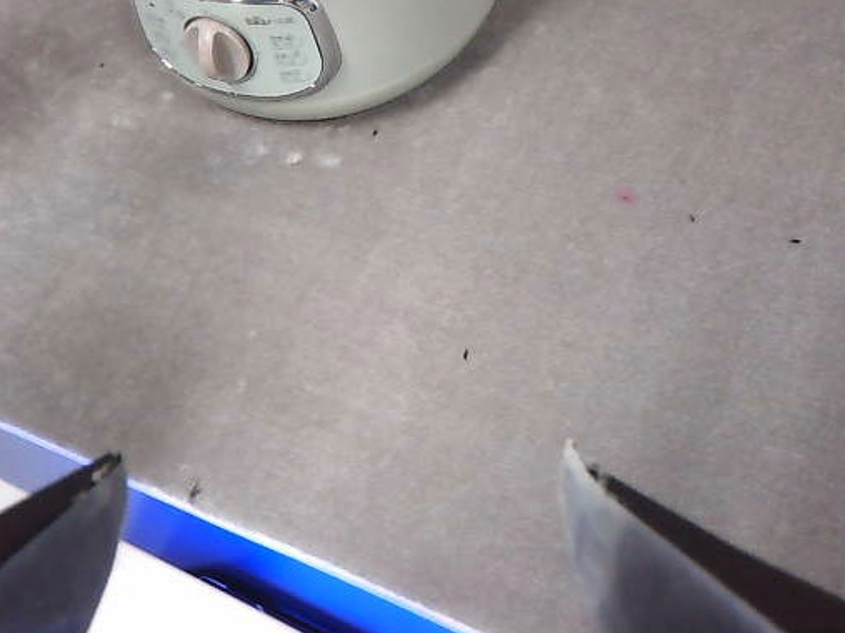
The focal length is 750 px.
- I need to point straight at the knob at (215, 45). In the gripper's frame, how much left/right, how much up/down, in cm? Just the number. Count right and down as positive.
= [-7.6, -6.7]
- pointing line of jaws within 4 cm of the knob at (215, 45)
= nope
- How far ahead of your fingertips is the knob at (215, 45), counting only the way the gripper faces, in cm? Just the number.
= 32.7
